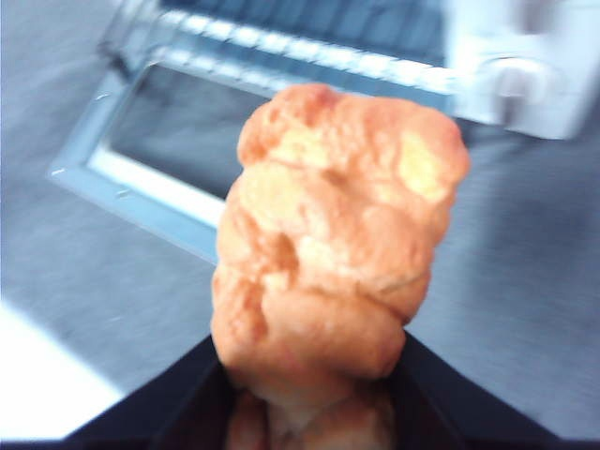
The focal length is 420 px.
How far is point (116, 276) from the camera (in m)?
0.362
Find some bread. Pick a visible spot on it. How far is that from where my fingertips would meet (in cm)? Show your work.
Where the fingertips would meet: at (310, 325), depth ≈ 12.3 cm
Bread: at (337, 233), depth ≈ 8.1 cm
Ahead = object depth − fingertip depth = 8.1 − 12.3 = -4.2 cm
Right of the fingertips ≈ 0.5 cm
Down from the fingertips ≈ -2.8 cm
Total distance = √(ahead² + right² + down²) = √((-4.2)² + 0.5² + (-2.8)²) = 5.1 cm
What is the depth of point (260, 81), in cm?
37.6
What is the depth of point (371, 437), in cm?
8.2
